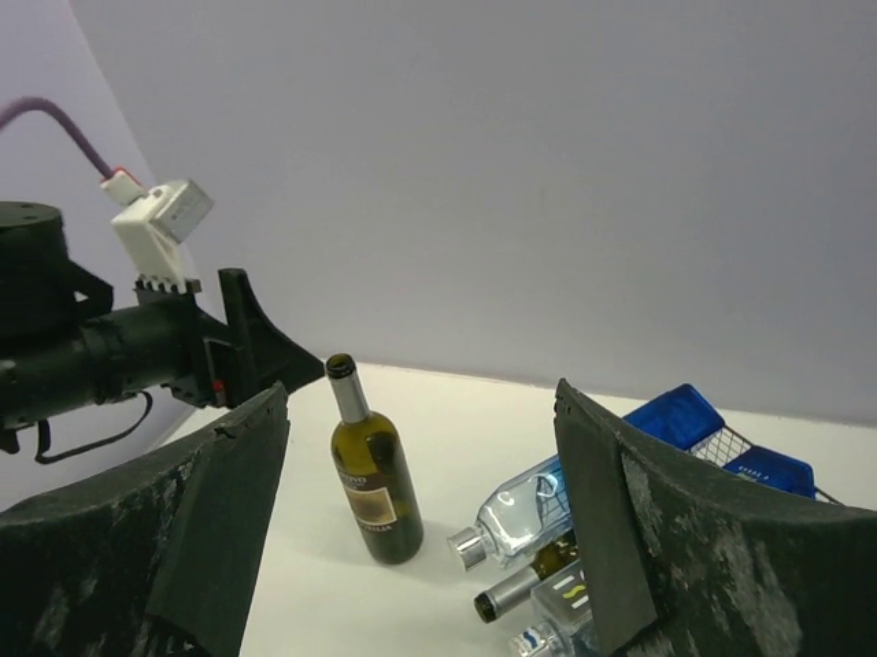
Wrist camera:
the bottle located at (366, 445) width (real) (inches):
2.7
